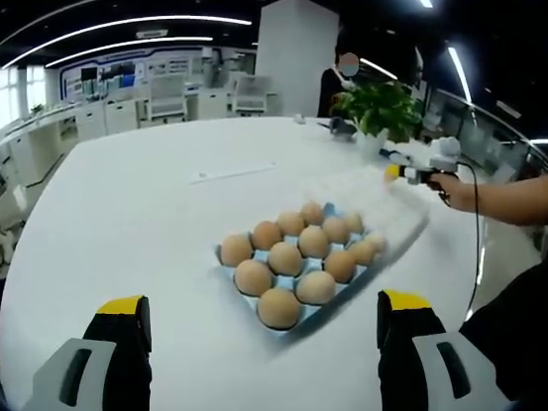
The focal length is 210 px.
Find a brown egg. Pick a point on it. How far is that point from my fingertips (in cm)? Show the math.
Where the fingertips would meet: at (256, 280), depth ≈ 12.4 cm
Brown egg: at (252, 278), depth ≈ 21.4 cm
Ahead = object depth - fingertip depth = 21.4 - 12.4 = 9.0 cm
Right of the fingertips ≈ -0.6 cm
Down from the fingertips ≈ 3.5 cm
Total distance = sqrt(ahead^2 + right^2 + down^2) = sqrt(9.0^2 + (-0.6)^2 + 3.5^2) = 9.7 cm
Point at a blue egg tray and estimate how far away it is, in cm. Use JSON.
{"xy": [311, 264], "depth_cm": 24.6}
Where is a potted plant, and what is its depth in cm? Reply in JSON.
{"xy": [383, 113], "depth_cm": 64.0}
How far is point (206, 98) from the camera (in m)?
2.320
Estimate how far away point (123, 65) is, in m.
3.438
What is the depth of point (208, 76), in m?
2.796
